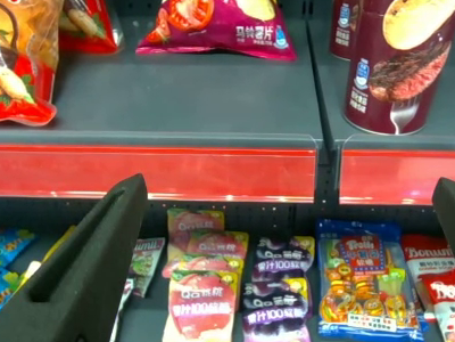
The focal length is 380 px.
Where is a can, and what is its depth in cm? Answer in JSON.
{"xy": [407, 23], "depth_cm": 23.2}
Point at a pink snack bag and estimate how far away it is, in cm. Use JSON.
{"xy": [205, 22], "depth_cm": 36.7}
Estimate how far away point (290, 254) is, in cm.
66.7
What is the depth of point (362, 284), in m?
0.617
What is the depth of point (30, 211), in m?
0.777
